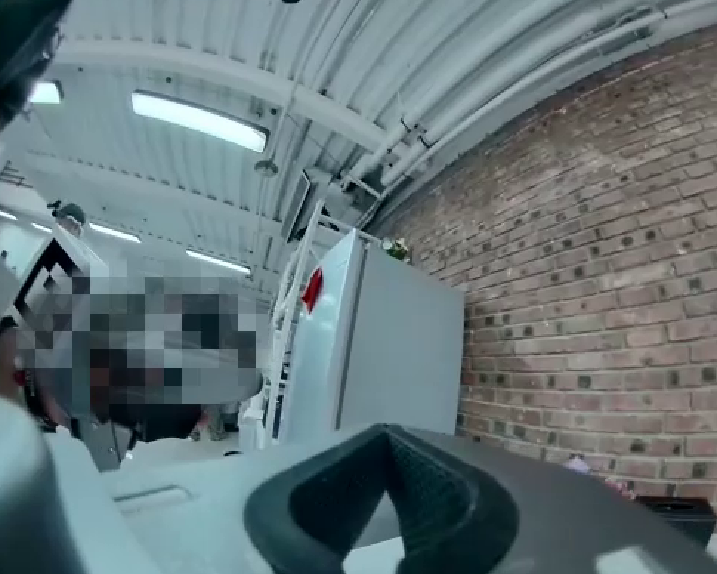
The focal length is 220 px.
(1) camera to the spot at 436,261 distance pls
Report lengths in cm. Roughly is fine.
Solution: 130 centimeters
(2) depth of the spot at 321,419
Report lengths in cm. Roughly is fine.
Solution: 52 centimeters
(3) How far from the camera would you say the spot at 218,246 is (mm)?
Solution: 4664 millimeters
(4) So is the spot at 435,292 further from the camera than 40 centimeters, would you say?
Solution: yes
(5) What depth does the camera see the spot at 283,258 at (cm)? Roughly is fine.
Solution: 472 centimeters
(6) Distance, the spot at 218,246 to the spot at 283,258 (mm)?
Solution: 1566 millimeters
